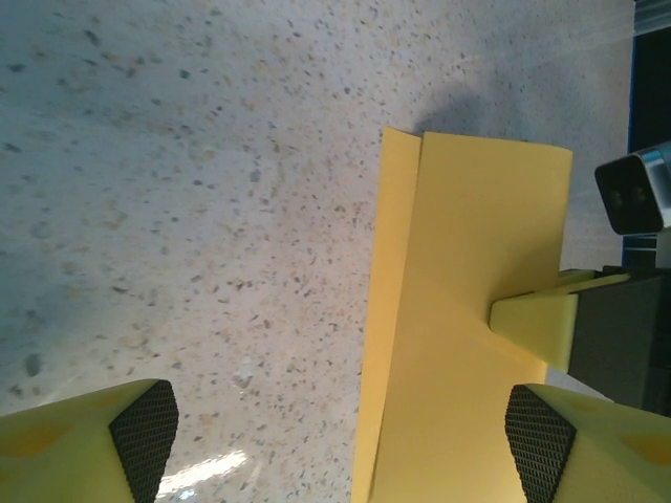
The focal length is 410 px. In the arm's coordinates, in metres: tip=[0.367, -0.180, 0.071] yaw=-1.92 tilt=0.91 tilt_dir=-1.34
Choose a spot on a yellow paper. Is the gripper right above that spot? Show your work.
Yellow paper: at (490, 196)
Going straight down, the gripper lands at: (207, 350)
Offset right in the image ≈ 0.133 m
Offset up in the image ≈ 0.058 m
Image right, in the arm's axes = (cos(yaw), sin(yaw)) = (cos(-1.92), sin(-1.92)) = (-0.342, -0.940)
Image up, in the arm's axes = (-sin(yaw), cos(yaw)) = (0.940, -0.342)
Move = offset right × image right + offset up × image up = 0.133 × (-0.342, -0.940) + 0.058 × (0.940, -0.342) = (0.009, -0.145) m
Goal = tip + move = (0.367, -0.180) + (0.009, -0.145) = (0.376, -0.325) m
Distance to move = √(0.009² + (-0.145)²) = 0.145 m
Lined up (within 0.02 m)? 0.145 ≥ 0.02, so no
